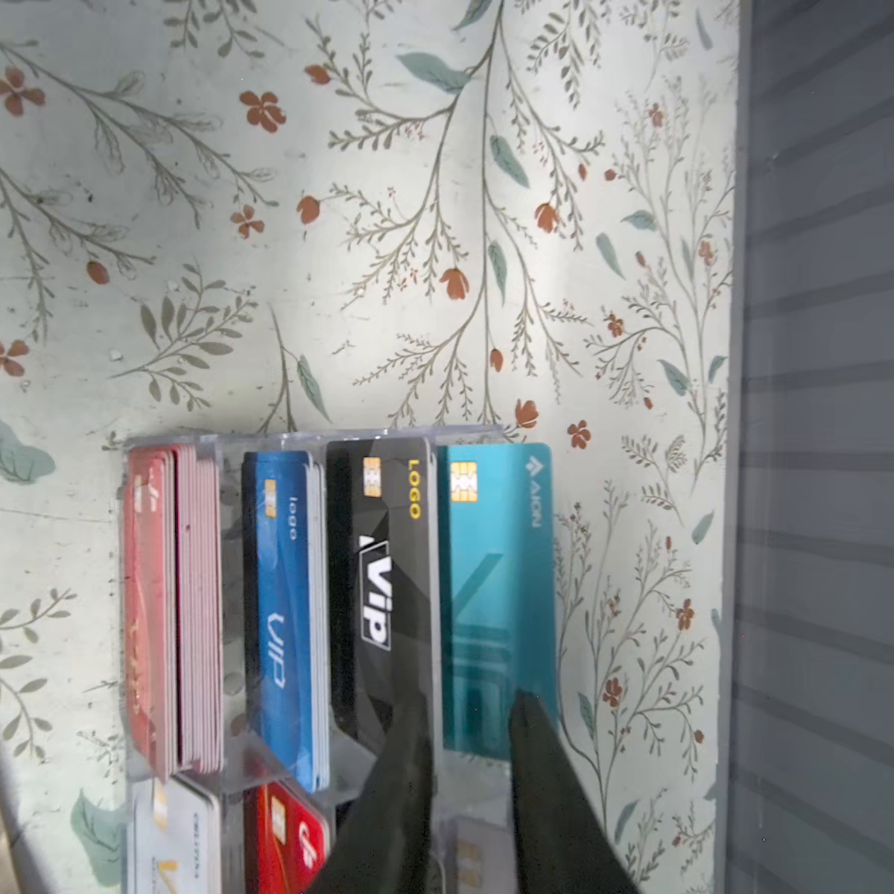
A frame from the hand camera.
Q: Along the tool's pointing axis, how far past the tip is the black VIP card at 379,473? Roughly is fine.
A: about 0.07 m
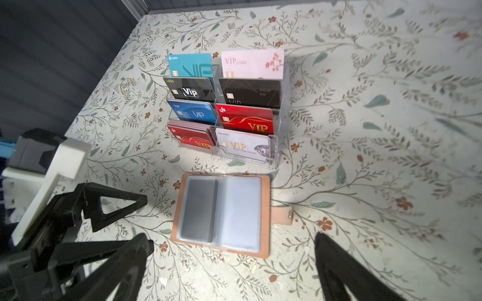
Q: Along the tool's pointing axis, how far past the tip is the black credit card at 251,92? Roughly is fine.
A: about 0.18 m
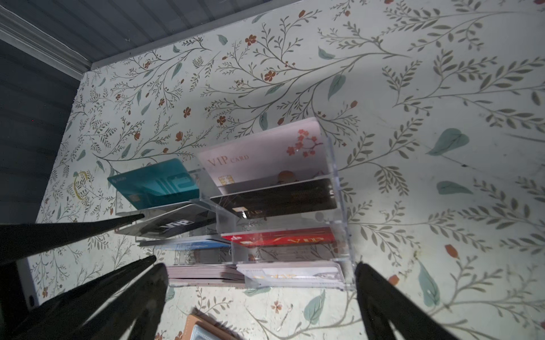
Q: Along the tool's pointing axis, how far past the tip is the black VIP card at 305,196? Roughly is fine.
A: about 0.05 m
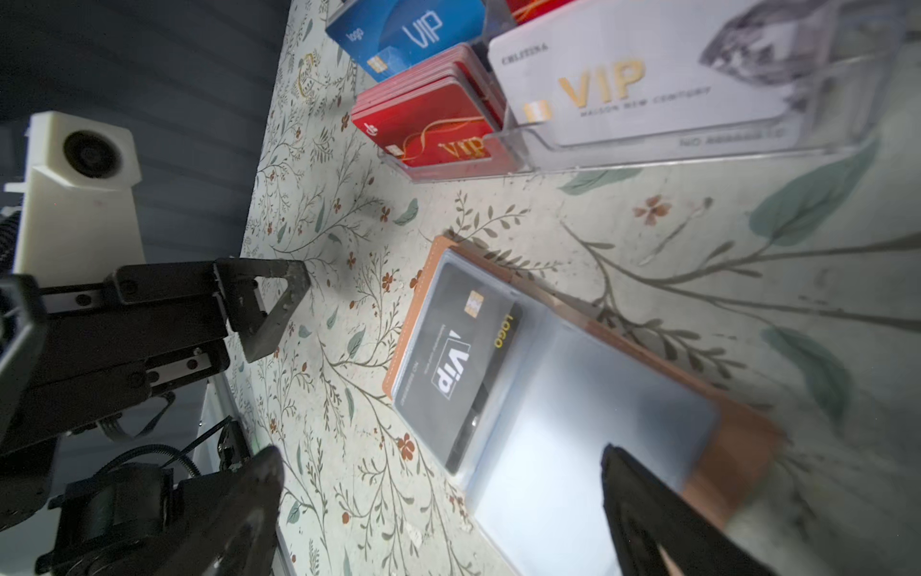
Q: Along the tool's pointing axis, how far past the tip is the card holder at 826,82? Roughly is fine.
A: about 0.03 m
